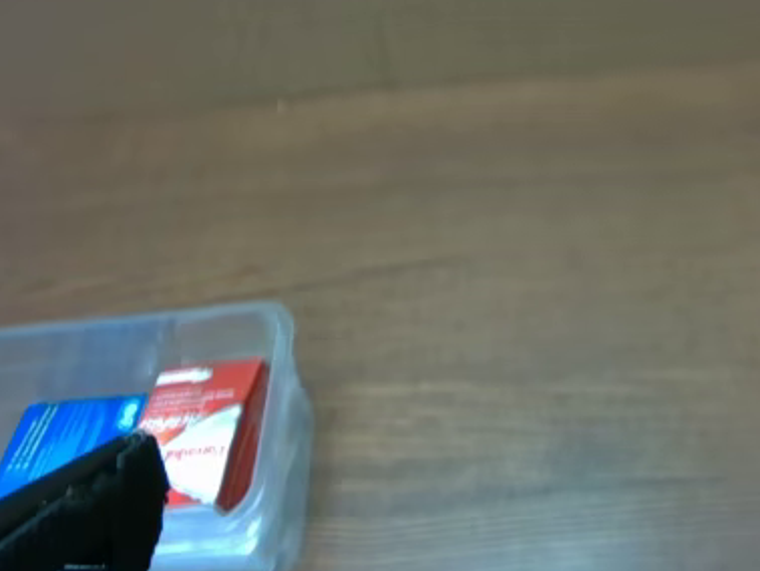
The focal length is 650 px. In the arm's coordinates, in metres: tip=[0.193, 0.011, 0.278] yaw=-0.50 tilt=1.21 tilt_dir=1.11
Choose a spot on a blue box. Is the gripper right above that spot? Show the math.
Blue box: at (65, 429)
Going straight down, the gripper lands: below the image
Offset right in the image ~ -0.280 m
Offset up in the image ~ 0.154 m
Image right, in the arm's axes = (cos(yaw), sin(yaw)) = (cos(-0.50), sin(-0.50)) = (0.878, -0.479)
Image up, in the arm's axes = (-sin(yaw), cos(yaw)) = (0.479, 0.878)
Move = offset right * image right + offset up * image up = -0.280 * (0.878, -0.479) + 0.154 * (0.479, 0.878) = (-0.172, 0.269) m
New position = tip + move = (0.193, 0.011) + (-0.172, 0.269) = (0.021, 0.280) m
Length of the move = sqrt((-0.172)**2 + 0.269**2) = 0.319 m
Lined up (within 0.02 m)? 0.319 >= 0.02, so no
